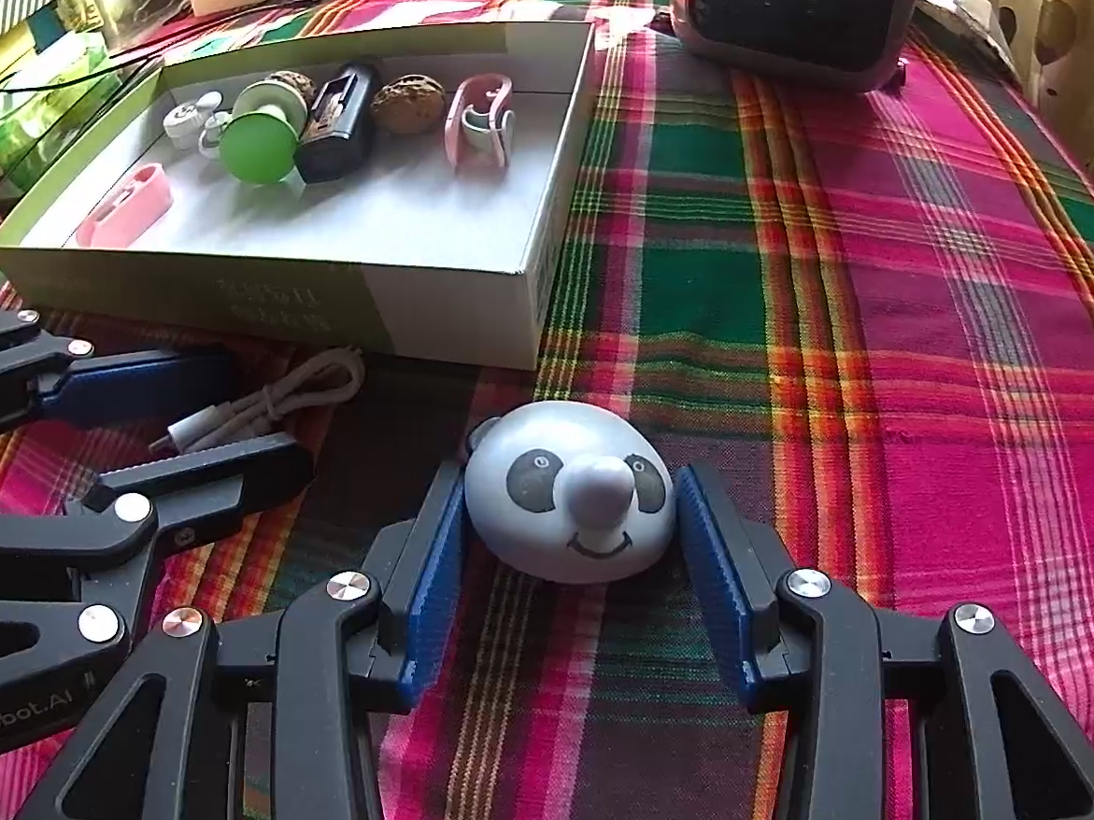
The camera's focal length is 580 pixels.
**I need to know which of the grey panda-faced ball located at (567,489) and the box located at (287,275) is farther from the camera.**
The box.

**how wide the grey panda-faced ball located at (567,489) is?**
42 mm.

